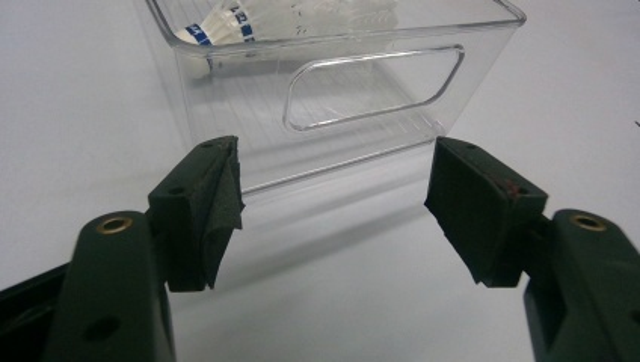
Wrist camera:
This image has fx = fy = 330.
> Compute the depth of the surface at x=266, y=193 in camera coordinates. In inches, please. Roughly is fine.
6
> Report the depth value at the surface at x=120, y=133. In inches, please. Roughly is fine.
7
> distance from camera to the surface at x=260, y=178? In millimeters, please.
167
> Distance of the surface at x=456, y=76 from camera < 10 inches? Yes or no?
Yes
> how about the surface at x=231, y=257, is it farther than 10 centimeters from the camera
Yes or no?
Yes
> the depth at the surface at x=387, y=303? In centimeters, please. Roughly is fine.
14
